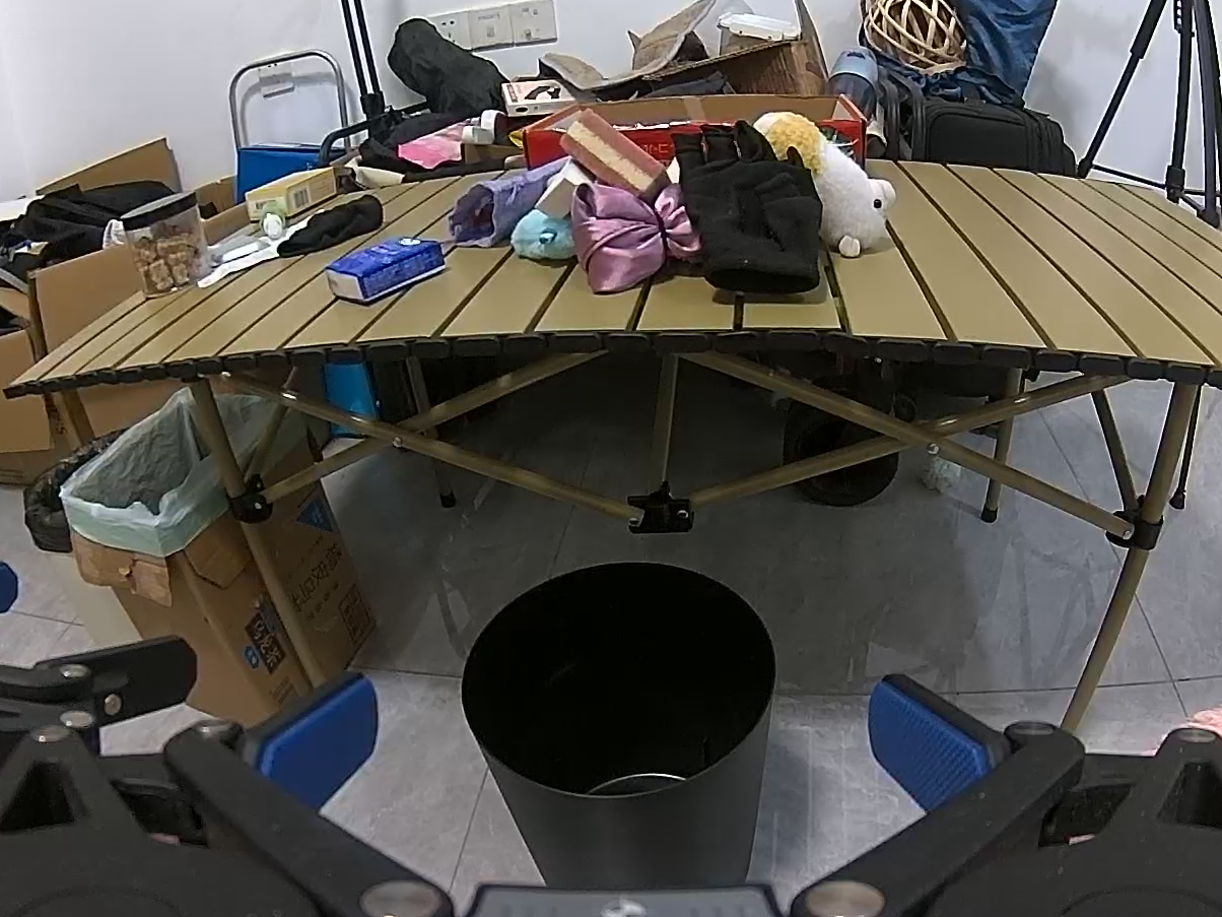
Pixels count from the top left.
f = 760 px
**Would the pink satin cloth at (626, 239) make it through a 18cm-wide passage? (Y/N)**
Y

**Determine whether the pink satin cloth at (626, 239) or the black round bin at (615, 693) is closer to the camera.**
the pink satin cloth

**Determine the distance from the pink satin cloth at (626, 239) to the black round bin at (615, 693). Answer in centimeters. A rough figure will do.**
40cm

